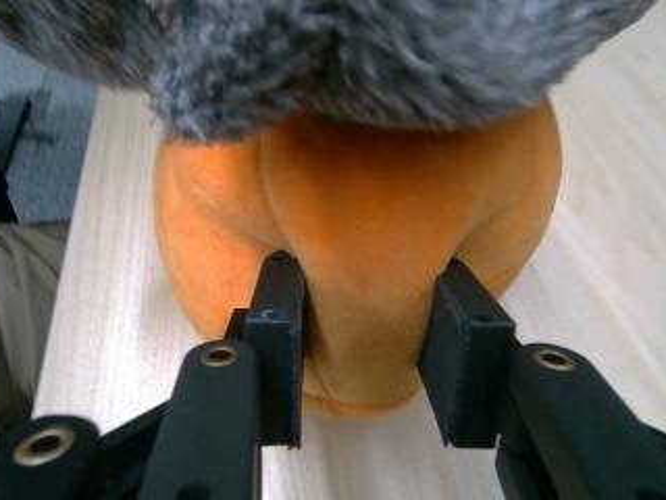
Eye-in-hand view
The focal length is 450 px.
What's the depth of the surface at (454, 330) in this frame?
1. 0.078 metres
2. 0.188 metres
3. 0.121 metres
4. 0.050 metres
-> 1. 0.078 metres
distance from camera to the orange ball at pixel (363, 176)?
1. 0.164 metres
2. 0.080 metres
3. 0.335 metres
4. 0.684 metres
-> 2. 0.080 metres
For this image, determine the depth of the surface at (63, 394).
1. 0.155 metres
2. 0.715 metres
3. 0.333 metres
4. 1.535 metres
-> 1. 0.155 metres
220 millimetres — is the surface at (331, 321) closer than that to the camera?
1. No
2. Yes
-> 2. Yes
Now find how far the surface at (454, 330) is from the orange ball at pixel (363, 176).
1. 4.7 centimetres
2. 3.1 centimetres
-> 2. 3.1 centimetres
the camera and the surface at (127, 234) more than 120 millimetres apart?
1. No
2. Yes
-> 2. Yes
